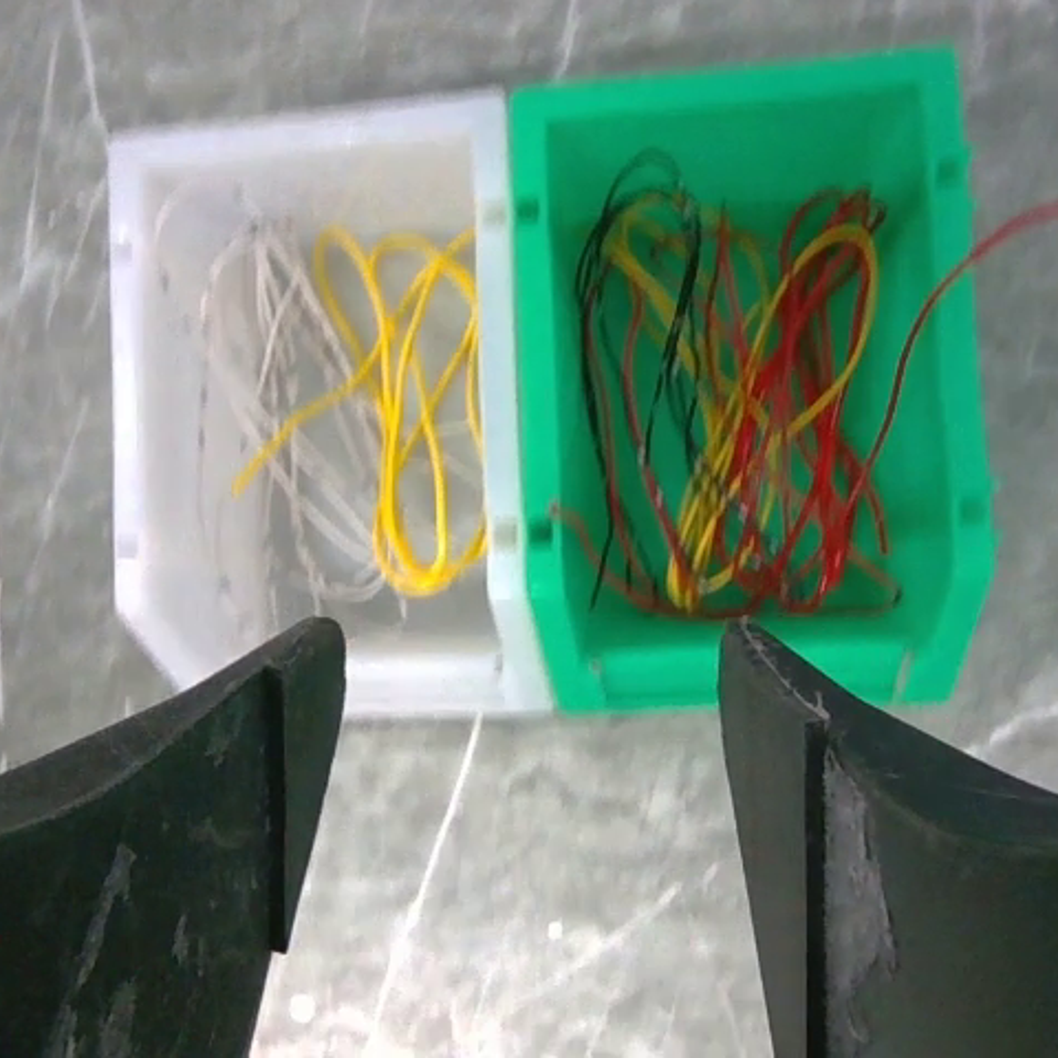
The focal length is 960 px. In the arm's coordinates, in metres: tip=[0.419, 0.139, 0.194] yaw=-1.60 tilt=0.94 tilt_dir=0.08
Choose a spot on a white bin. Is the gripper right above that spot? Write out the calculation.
White bin: at (389, 166)
Going straight down, the gripper lands at: (621, 613)
Gap right in the image ≈ -0.067 m
Gap up in the image ≈ 0.135 m
Image right, in the arm's axes = (cos(yaw), sin(yaw)) = (cos(-1.60), sin(-1.60)) = (-0.029, -1.000)
Image up, in the arm's axes = (-sin(yaw), cos(yaw)) = (1.000, -0.029)
Move = gap right × image right + gap up × image up = -0.067 × (-0.029, -1.000) + 0.135 × (1.000, -0.029) = (0.137, 0.063) m
New position = tip + move = (0.419, 0.139) + (0.137, 0.063) = (0.556, 0.202) m
Length of the move = √(0.137² + 0.063²) = 0.151 m
Lined up (within 0.02 m)? 0.151 ≥ 0.02, so no
